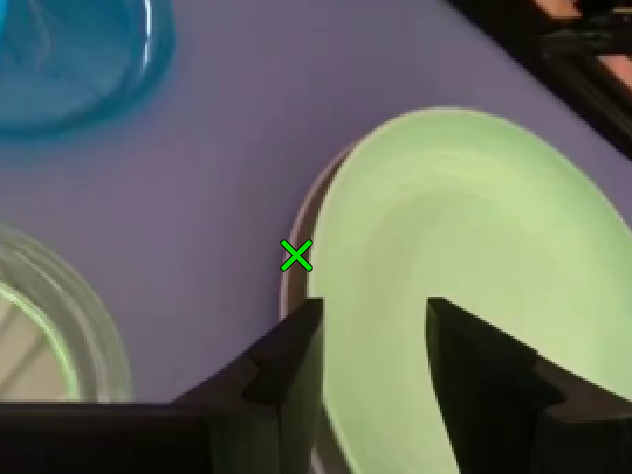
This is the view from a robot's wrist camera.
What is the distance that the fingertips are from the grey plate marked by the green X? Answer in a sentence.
From the end effector fingertips to the grey plate marked by the green X it is 10.0cm.
